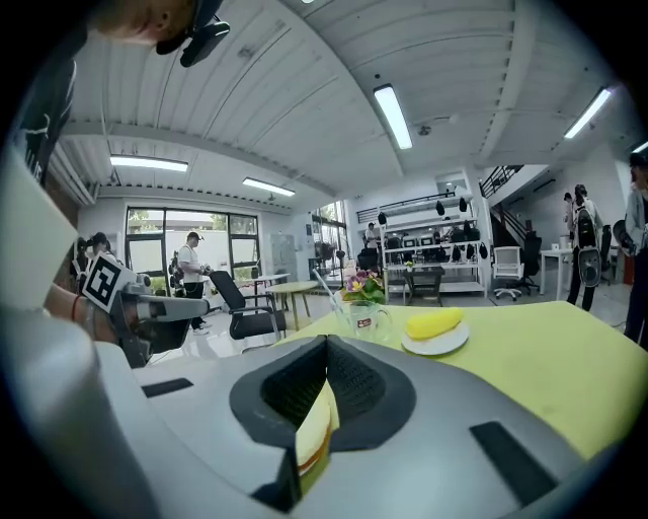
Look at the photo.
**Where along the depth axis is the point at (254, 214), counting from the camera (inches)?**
Approximately 171.4 inches.

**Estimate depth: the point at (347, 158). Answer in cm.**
Approximately 268.8 centimeters.

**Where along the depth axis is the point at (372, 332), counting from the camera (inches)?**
Approximately 10.1 inches.

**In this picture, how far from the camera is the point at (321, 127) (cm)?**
Approximately 182.7 centimeters.

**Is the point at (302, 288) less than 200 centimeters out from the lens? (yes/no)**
Yes.

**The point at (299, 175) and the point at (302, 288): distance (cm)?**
Approximately 241.2 centimeters.

